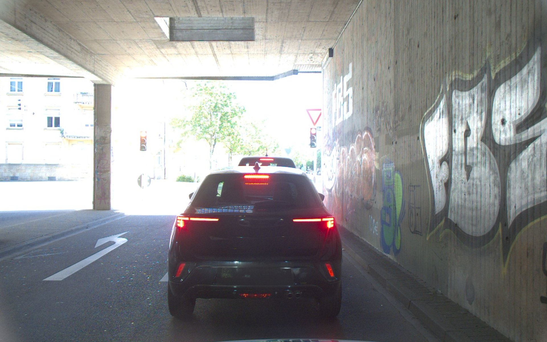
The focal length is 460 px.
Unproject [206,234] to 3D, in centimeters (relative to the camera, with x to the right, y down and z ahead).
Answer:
(-67, 60, 432)

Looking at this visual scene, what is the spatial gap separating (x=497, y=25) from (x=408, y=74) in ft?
8.25

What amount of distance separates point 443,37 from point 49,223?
10177mm

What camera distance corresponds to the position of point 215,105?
5519 cm

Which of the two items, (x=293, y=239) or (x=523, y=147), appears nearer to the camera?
(x=523, y=147)

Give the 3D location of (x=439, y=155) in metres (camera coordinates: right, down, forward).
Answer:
(1.99, -0.15, 5.66)

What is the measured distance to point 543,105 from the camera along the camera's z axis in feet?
12.0

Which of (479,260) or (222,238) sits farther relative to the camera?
(479,260)

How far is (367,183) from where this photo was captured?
31.1ft

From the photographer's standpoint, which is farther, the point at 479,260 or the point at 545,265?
the point at 479,260

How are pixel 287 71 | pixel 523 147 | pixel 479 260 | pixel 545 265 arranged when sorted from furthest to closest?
pixel 287 71 > pixel 479 260 > pixel 523 147 > pixel 545 265

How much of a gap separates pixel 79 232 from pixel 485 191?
917 cm

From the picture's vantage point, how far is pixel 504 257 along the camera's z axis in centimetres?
419

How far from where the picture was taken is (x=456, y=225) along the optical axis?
17.0 ft

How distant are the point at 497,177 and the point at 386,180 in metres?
3.70

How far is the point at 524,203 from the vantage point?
3.85 meters

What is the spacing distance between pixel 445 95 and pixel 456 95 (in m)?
0.31

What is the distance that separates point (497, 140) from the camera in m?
4.35

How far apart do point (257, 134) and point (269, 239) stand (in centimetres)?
7352

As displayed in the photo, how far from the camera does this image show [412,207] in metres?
6.69

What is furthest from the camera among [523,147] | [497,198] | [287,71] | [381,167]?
[287,71]

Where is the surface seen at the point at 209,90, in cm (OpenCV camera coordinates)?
(-811, -875, 5459)

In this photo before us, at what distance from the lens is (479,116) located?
15.3 ft
